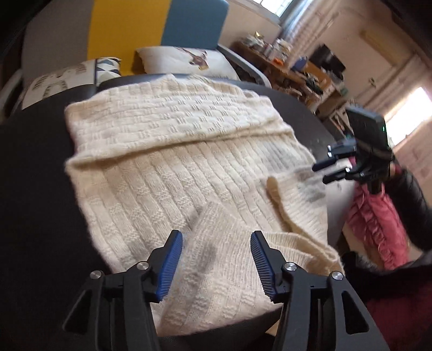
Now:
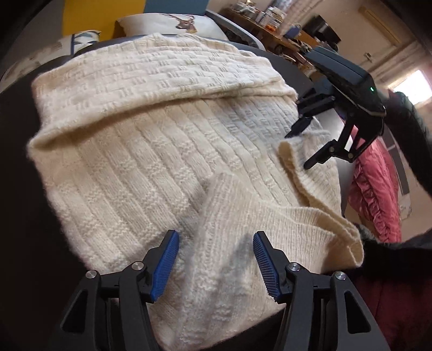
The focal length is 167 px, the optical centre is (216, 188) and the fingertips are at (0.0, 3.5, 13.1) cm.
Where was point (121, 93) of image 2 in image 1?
[140, 134]
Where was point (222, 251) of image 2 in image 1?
[204, 257]
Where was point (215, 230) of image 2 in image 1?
[200, 242]
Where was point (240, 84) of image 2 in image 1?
[237, 127]
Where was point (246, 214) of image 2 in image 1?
[228, 234]
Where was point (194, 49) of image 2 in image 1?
[200, 94]
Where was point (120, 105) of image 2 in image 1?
[139, 145]
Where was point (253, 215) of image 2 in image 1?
[234, 235]
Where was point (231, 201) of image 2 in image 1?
[216, 222]
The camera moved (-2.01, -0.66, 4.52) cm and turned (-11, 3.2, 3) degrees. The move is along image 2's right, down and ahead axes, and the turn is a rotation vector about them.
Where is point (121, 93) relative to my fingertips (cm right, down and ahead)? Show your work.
Same point in image 1: (140, 134)
Lens distortion: too large to triangulate
Depth ~ 11.6 cm
Right of the camera ~ -8.6 cm
Down from the camera ~ -8.7 cm
From the fingertips = (right, down, depth) - fingertips = (-8.6, -8.7, 11.6) - (0.0, 3.5, 13.1) = (-8.6, -12.2, -1.5) cm
Is that point where the fingertips would close? no
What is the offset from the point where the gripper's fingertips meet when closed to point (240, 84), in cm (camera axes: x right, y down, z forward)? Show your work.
Same point in image 1: (237, 127)
Lens distortion: too large to triangulate
Depth ~ 19.2 cm
Right of the camera ~ 3.3 cm
Down from the camera ~ -14.1 cm
From the fingertips = (right, down, depth) - fingertips = (3.3, -14.1, 19.2) - (0.0, 3.5, 13.1) = (3.3, -17.6, 6.1) cm
Is that point where the fingertips would close? no
